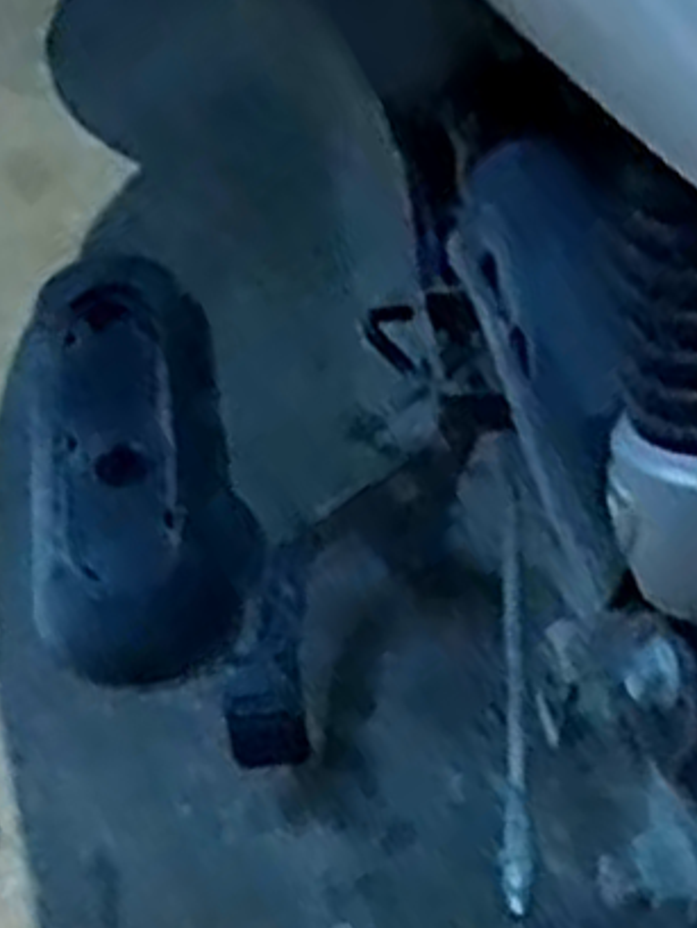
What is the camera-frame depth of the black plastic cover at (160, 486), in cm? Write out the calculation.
Opposite edges: (76, 265), (297, 763)
Actual span across the line of sight ≈ 28.9 cm
Span in pixels = √((297 − 76)² + (763 − 265)²) = 545 px
Focal length ≈ 1560 px
Distance from the camera = focal length × actual span / span in pixels = 1560 × 28.9 / 545 = 82.7 cm
